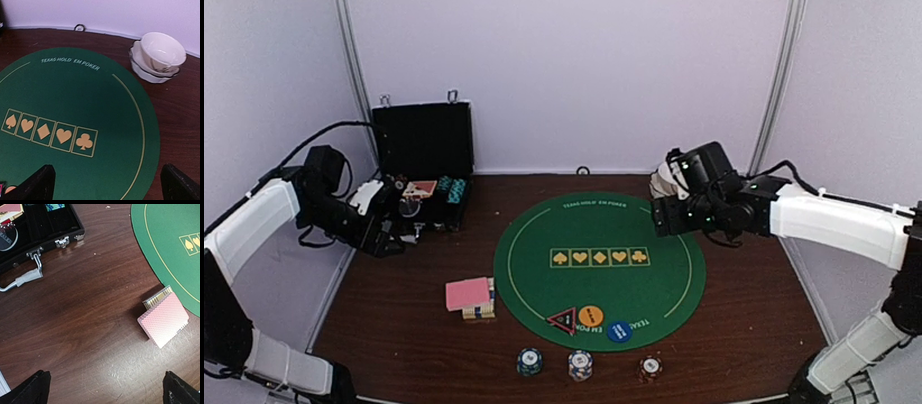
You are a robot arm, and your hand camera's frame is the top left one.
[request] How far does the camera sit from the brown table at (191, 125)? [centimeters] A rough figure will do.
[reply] about 29 centimeters
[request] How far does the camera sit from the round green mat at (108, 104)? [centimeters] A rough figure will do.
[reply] about 31 centimeters
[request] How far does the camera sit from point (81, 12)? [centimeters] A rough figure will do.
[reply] about 39 centimeters
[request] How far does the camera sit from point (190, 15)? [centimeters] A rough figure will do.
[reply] about 30 centimeters
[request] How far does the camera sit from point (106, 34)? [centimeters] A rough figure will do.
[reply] about 42 centimeters
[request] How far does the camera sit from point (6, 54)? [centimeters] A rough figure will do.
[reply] about 38 centimeters
